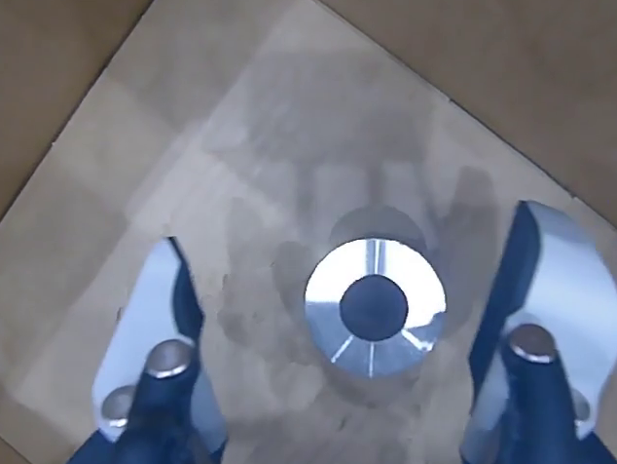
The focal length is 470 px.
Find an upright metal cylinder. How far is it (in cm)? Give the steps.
Position in the image: (373, 307)
Edge pixels: (305, 307), (445, 307)
Span in the image = 445 - 305 = 140 px
Actual span ≈ 3.7 cm
Depth = focal length × actual span / span in the image = 470 × 3.7 / 140 = 12.4 cm
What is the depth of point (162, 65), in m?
0.173
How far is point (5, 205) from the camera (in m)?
0.178
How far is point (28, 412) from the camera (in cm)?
18.4
